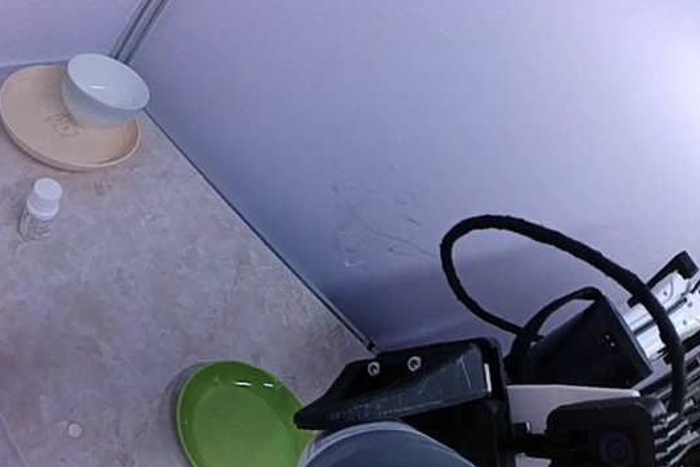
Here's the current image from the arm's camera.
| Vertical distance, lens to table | 0.365 m |
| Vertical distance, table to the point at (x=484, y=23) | 0.412 m |
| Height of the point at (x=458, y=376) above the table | 0.285 m |
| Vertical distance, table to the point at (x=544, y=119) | 0.380 m |
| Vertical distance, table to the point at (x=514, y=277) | 0.201 m |
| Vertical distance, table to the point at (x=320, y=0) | 0.284 m |
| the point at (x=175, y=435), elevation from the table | 0.000 m |
